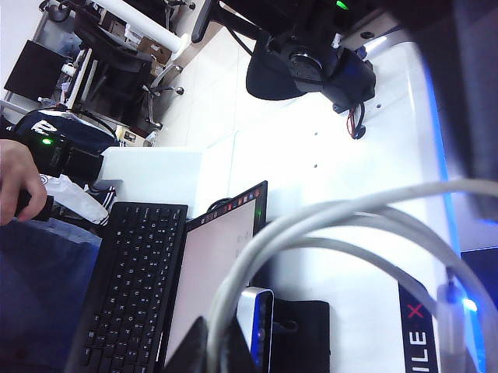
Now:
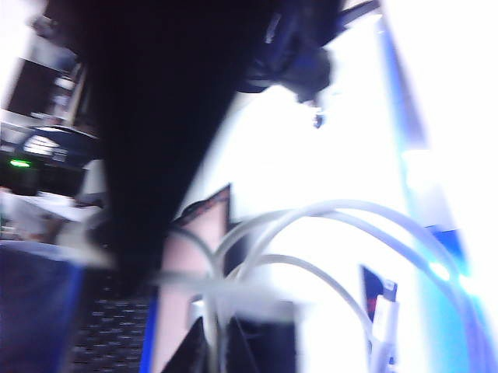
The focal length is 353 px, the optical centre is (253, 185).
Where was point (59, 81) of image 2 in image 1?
[65, 68]
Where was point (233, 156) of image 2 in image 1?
[264, 156]
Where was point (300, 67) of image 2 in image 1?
[352, 75]
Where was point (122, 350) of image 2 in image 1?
[136, 338]
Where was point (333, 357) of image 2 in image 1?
[370, 358]
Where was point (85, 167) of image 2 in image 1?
[102, 154]
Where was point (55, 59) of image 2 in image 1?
[61, 43]
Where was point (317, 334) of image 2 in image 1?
[353, 335]
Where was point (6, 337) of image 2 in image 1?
[19, 317]
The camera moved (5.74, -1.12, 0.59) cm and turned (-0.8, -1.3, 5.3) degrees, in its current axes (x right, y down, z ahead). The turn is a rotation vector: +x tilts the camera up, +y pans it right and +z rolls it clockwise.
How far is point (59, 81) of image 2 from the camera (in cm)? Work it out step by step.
Match in image 1: (65, 68)
Lens distortion: small
With the camera's turn undone = (65, 68) rotated by (0.8, 1.3, -5.3) degrees = (64, 81)
Shift in x = 64 - 59 = 5 px, too small to triangulate
Depth by eye ≈ 380.1 cm
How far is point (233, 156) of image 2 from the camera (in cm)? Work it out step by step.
Match in image 1: (264, 156)
Lens distortion: small
With the camera's turn undone = (264, 156) rotated by (0.8, 1.3, -5.3) degrees = (269, 150)
Shift in x = 269 - 233 = 36 px
Pixels from centre = 269 - 253 = 16 px
Depth = (focal length * move right - pixels from centre * move ahead) / shift = (353 * 5.74 - 16 * 0.59) / 36 = (2026.22 - 9.44) / 36 = 2016.78 / 36 = 56.0 cm
